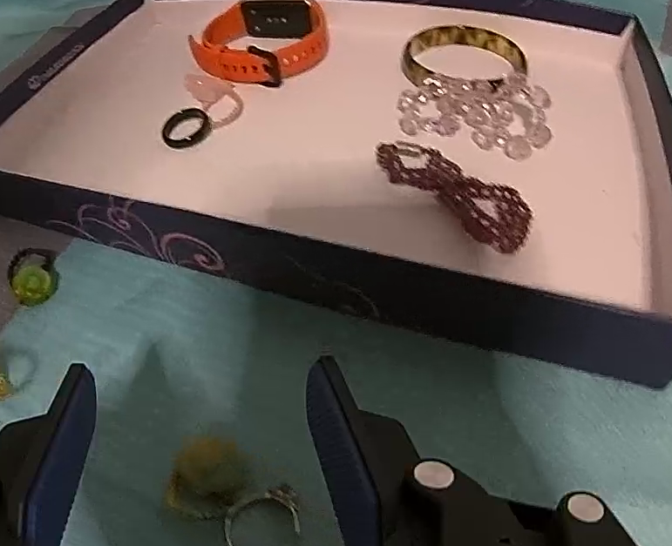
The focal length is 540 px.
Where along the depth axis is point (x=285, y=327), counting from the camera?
16cm
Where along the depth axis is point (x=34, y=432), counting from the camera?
8cm
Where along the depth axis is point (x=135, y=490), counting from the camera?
13cm
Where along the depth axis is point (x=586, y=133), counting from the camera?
21cm
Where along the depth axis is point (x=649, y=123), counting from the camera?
19cm
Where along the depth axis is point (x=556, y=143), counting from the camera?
21cm
